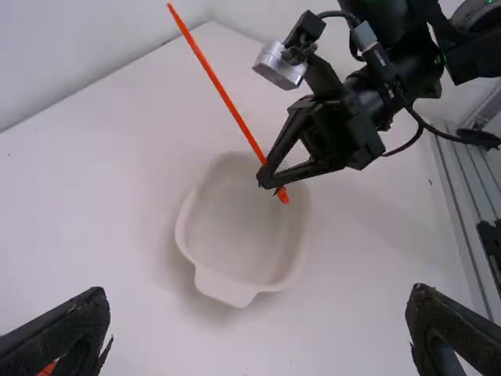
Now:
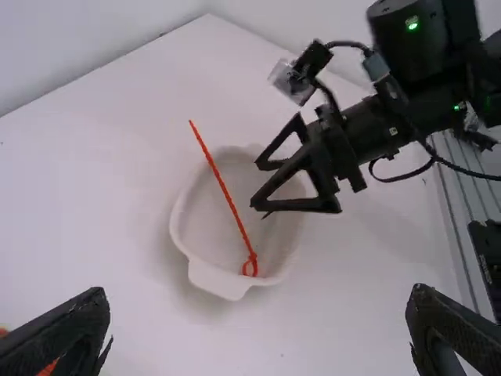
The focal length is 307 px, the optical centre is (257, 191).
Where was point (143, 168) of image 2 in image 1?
[148, 176]
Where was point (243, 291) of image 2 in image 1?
[250, 298]
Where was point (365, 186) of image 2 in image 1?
moved
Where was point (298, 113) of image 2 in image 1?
moved
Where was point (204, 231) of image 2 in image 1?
[210, 238]
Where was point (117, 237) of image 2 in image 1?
[124, 246]
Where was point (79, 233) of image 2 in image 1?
[86, 243]
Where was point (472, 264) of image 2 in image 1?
[482, 265]
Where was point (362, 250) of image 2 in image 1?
[369, 253]
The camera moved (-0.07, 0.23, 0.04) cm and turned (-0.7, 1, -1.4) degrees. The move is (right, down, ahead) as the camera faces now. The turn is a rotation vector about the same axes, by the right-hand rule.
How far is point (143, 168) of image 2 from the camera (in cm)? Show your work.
In image 1: (148, 176)
Lens distortion: small
Without the rotation = (148, 176) rotated by (0.7, -1, 1.4) degrees = (142, 169)
Parallax in x = 142 - 143 = -1 px, too small to triangulate
Depth by eye: about 40.1 cm
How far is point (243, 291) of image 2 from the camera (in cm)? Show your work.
In image 1: (250, 298)
Lens distortion: small
Without the rotation = (250, 298) rotated by (0.7, -1, 1.4) degrees = (242, 294)
Parallax in y = 294 - 291 = 3 px, too small to triangulate
Depth by eye: about 28.9 cm
